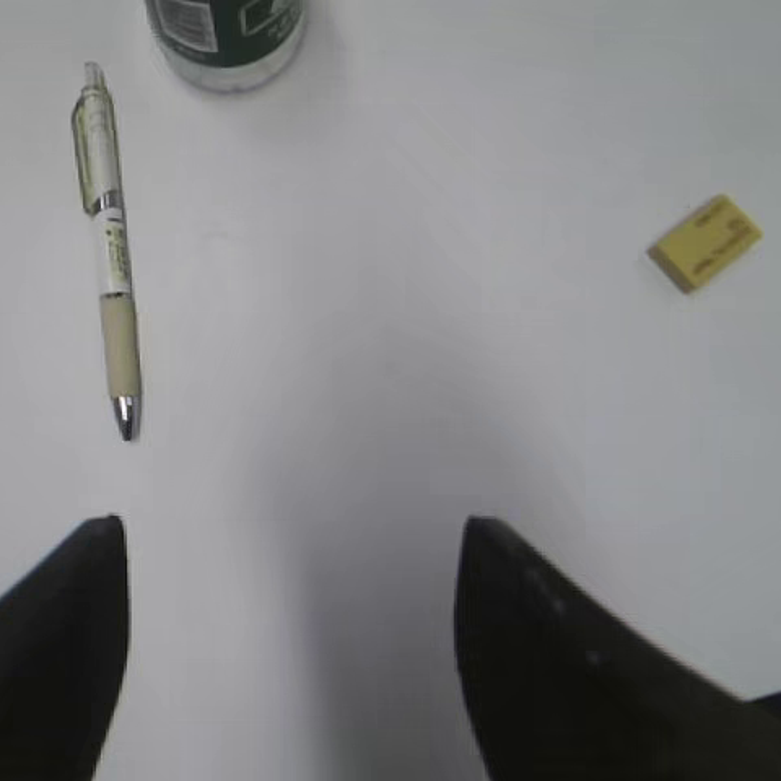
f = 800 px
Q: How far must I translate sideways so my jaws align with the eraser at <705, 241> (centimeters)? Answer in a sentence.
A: Laterally, the eraser at <705, 241> lies away from the gripper tips by 15.3cm to the right.
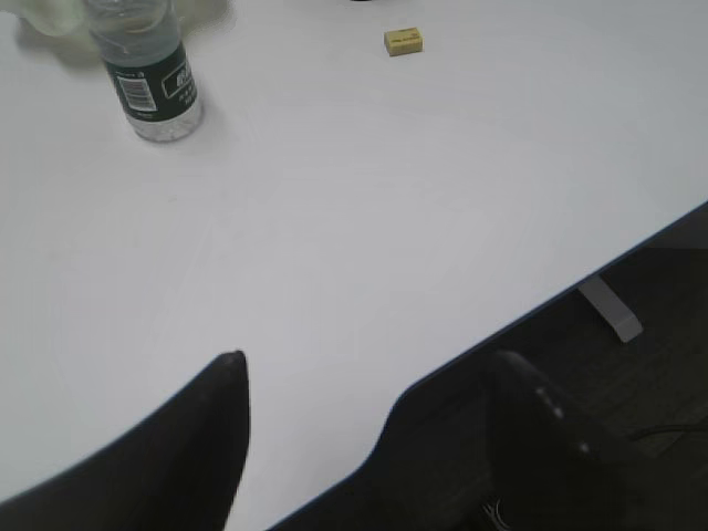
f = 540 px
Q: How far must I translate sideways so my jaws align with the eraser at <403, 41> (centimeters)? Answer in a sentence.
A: Laterally, the eraser at <403, 41> lies away from the gripper tips by 3.9cm to the right.
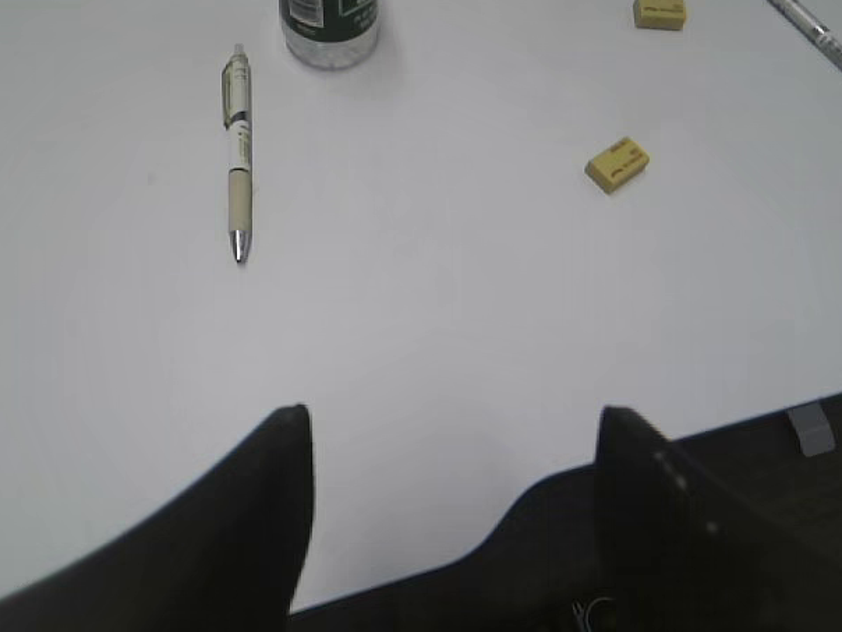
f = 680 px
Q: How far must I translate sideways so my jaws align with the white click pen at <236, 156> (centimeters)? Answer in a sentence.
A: Laterally, the white click pen at <236, 156> lies away from the gripper tips by 11.7cm to the left.
